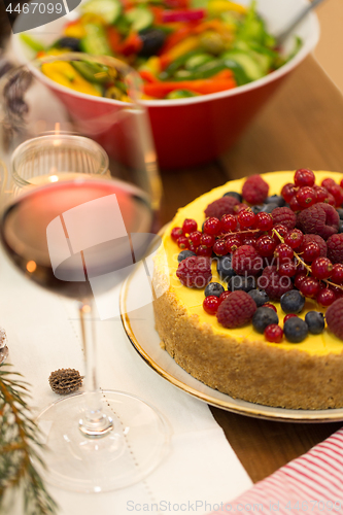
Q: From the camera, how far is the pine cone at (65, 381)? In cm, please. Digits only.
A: 52
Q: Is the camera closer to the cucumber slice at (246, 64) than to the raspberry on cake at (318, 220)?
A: no
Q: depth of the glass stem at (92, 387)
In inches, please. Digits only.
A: 19
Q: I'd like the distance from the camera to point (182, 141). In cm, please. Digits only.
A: 67
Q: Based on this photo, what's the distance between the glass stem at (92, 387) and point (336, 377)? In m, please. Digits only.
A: 0.15
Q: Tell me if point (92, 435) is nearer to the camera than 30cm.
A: no
